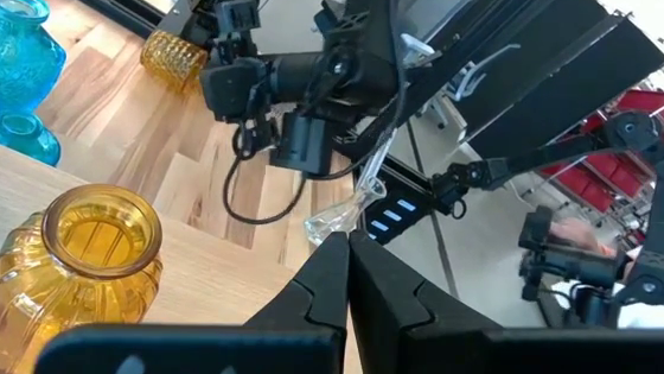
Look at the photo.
- I'm wondering how far pixel column 413, row 130 is from pixel column 618, row 222. [feet] A rough figure will do.
- roughly 9 ft
- How far is pixel column 472, row 83 from me, looking through this camera, in feet? A rough figure will do.
- roughly 12 ft
- Please report the distance between the lens and pixel column 413, row 130. [feet] A rough figure will do.
- roughly 12 ft
- What's the distance to pixel column 618, row 222 from the camera position, in feet? A rough figure will do.
- roughly 15 ft
- What is the depth value of pixel column 617, row 96, in feet? A rough figure will do.
- roughly 12 ft
- Which one is deeper in the image, pixel column 80, row 248 or pixel column 544, row 338?
- pixel column 80, row 248
